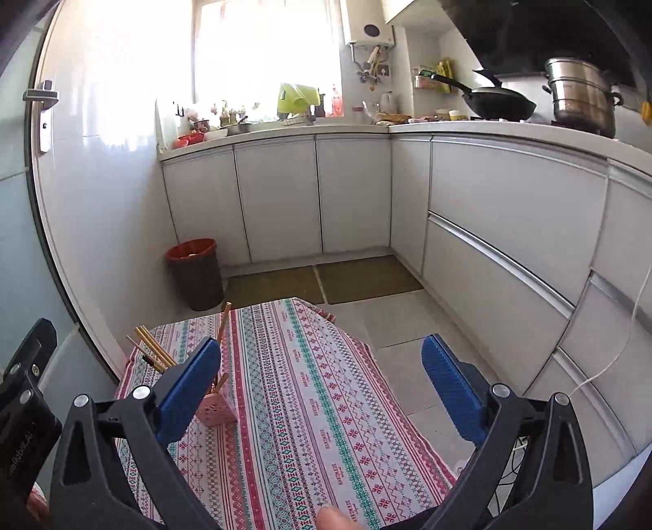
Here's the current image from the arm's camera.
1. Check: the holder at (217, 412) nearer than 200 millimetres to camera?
No.
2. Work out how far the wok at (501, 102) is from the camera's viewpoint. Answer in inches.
Estimated at 22.6 inches.
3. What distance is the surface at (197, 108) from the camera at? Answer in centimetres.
It's 134.3 centimetres away.
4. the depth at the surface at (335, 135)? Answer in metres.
Roughly 1.130 metres.
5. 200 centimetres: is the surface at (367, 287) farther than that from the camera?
No.
